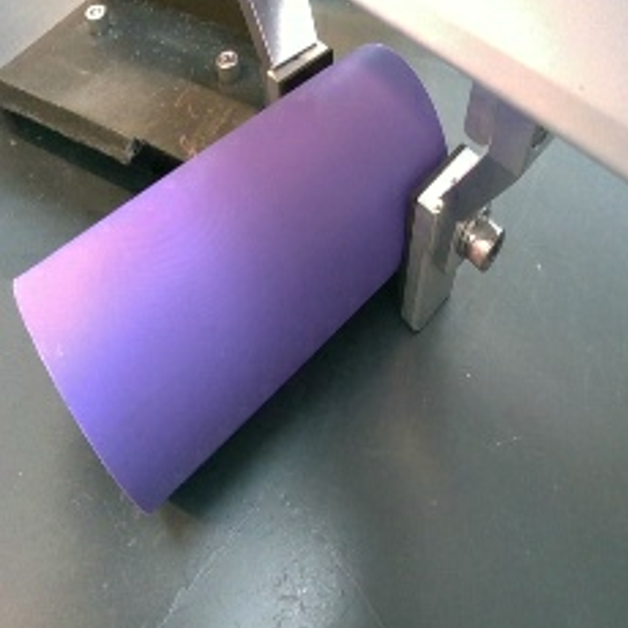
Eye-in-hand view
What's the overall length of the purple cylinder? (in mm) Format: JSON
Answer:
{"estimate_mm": 103}
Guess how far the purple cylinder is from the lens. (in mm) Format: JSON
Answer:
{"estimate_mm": 88}
